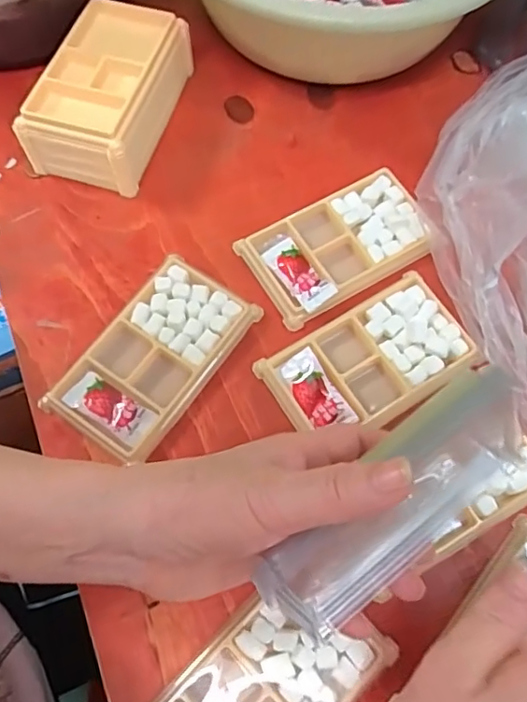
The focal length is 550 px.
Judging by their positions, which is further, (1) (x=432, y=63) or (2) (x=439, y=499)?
(1) (x=432, y=63)

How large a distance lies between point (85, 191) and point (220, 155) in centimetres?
10.8

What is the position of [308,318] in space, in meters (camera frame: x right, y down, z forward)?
(0.032, -0.022, 0.384)

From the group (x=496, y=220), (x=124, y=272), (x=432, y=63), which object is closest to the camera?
(x=496, y=220)

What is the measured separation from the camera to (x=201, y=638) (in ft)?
1.023

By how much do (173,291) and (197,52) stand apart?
0.239 m

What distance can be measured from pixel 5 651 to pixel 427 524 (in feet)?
0.917

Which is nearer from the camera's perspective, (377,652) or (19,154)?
(377,652)

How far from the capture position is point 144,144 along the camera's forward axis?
417 mm

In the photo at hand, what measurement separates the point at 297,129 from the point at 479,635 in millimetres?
372

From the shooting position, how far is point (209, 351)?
360 millimetres

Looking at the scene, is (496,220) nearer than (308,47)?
Yes

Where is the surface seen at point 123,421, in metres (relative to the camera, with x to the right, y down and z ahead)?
(-0.087, 0.044, 0.345)

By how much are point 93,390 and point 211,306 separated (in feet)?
0.309

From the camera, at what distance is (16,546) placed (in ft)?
0.797

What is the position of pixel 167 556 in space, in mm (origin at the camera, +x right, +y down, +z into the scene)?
(-41, 87, 233)

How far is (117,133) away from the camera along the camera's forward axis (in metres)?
0.373

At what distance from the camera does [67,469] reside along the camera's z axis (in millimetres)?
252

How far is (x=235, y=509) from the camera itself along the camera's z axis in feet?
0.730

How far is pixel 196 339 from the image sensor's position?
36.7 cm

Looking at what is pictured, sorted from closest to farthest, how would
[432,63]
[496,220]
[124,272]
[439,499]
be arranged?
[439,499], [496,220], [124,272], [432,63]

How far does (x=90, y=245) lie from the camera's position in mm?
401
